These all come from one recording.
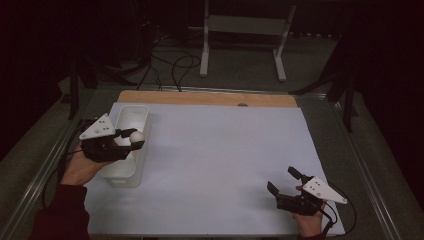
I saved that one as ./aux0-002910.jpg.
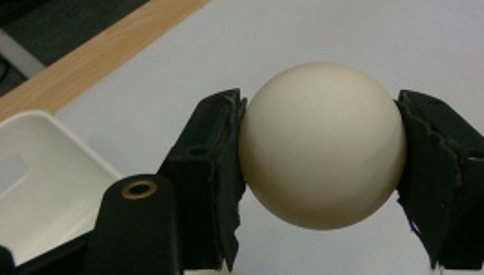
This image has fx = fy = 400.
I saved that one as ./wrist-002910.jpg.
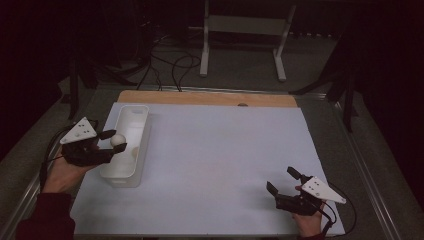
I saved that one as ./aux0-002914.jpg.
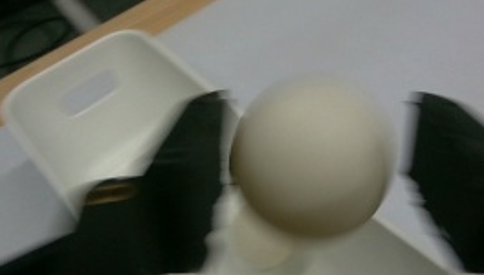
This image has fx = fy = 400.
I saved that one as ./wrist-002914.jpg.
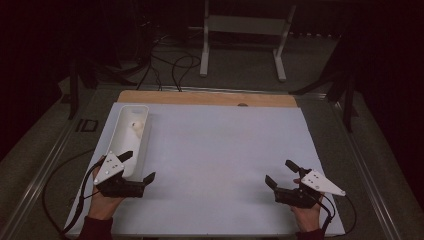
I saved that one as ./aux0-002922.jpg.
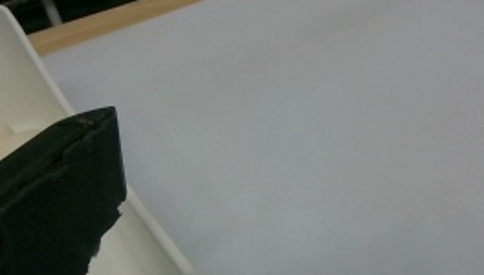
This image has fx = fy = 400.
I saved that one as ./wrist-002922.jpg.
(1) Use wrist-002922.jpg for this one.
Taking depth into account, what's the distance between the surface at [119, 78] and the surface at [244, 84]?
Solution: 4 inches.
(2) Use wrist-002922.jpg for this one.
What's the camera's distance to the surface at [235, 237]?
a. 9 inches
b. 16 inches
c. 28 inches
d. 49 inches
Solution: a
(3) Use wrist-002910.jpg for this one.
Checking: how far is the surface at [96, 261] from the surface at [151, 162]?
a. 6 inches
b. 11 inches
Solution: b
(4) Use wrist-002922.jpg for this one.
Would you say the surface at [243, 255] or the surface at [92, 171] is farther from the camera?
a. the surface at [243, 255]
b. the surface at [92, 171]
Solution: a
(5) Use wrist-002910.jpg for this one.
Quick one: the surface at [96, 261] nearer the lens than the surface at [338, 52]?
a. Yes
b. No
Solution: a
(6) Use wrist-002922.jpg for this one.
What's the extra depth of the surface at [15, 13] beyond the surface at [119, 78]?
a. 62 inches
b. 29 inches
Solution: a
